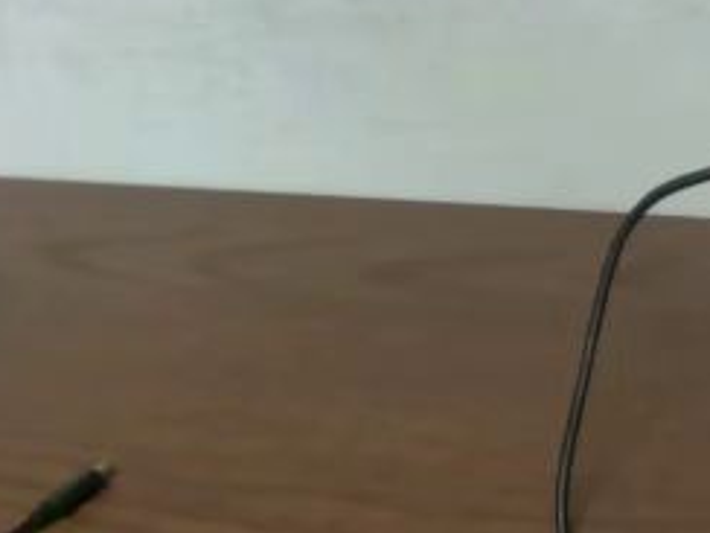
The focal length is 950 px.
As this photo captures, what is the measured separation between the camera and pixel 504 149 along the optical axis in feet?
1.951

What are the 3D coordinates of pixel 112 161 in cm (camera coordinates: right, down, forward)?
(-15.4, -6.7, 67.0)

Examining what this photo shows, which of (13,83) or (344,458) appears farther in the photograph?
(13,83)

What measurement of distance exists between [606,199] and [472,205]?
0.086m

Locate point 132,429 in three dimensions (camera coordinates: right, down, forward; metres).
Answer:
(-0.093, 0.071, 0.424)

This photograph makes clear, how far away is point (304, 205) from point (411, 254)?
3.96 inches

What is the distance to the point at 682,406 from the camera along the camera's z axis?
402mm

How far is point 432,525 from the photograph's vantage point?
1.149ft

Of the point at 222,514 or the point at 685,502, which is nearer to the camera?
the point at 685,502

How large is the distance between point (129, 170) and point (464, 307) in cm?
27.8

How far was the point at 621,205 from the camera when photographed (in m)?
0.591

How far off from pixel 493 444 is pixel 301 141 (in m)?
0.296

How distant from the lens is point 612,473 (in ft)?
1.200

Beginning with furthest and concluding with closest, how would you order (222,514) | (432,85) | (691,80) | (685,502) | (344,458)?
(432,85) > (691,80) > (344,458) > (222,514) > (685,502)

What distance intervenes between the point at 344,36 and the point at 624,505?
35.1cm

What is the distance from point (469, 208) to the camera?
610 millimetres

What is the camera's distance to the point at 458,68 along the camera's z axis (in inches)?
22.90

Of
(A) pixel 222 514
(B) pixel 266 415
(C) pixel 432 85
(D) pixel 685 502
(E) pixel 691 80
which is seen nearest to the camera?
(D) pixel 685 502

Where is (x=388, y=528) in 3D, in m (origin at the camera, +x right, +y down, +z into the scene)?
(0.013, 0.098, 0.351)

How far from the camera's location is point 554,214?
59.8 cm

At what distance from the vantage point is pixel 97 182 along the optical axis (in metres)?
0.680

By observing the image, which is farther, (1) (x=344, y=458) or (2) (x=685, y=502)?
(1) (x=344, y=458)

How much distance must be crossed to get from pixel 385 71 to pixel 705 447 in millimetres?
319
